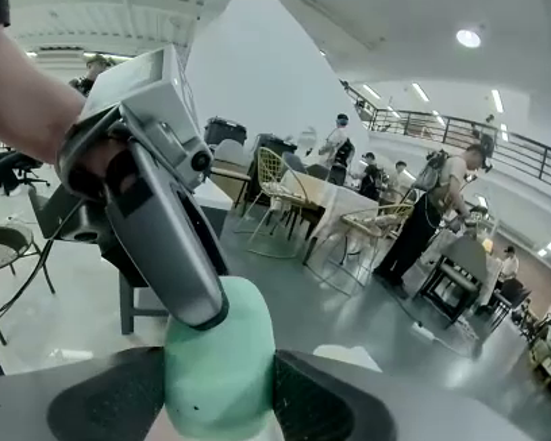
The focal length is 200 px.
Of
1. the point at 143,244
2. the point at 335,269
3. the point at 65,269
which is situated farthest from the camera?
the point at 335,269

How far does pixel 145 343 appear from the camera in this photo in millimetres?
777

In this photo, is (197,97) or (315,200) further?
(197,97)

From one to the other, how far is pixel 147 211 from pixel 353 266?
224.6 cm

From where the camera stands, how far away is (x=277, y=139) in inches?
121.02

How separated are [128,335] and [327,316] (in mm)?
1162

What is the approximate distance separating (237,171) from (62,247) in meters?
2.031

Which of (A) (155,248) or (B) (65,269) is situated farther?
(B) (65,269)

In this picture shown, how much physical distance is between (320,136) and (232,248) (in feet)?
11.616

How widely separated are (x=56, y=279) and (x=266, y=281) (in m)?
1.413

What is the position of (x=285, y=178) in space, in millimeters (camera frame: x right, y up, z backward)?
(100, 391, -1977)

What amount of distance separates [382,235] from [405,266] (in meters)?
0.713

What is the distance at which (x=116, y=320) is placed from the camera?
794mm

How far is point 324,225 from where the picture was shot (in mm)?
1551

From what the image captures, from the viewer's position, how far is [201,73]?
2.266 m

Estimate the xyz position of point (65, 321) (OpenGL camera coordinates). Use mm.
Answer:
(-1052, -501, -612)

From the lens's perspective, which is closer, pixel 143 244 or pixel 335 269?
pixel 143 244

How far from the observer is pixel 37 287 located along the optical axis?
65.0 centimetres

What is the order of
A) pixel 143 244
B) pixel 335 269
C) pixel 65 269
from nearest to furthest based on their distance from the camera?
1. pixel 143 244
2. pixel 65 269
3. pixel 335 269

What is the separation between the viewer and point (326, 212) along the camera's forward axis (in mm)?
1531

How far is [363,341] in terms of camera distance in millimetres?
1098

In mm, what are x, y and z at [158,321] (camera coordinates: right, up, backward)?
(-628, -560, -919)

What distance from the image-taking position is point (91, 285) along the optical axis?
0.888 meters
